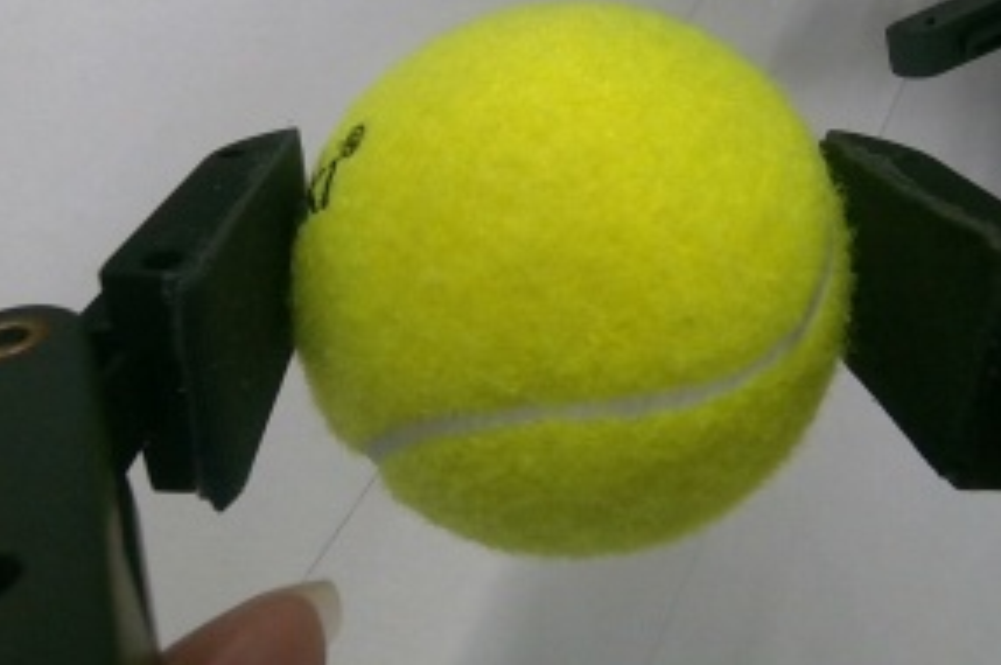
Grasp planning: width of the tennis ball?
Answer: about 2.7 inches
I'd like the distance from the camera to the tennis ball.
Answer: about 3.1 inches
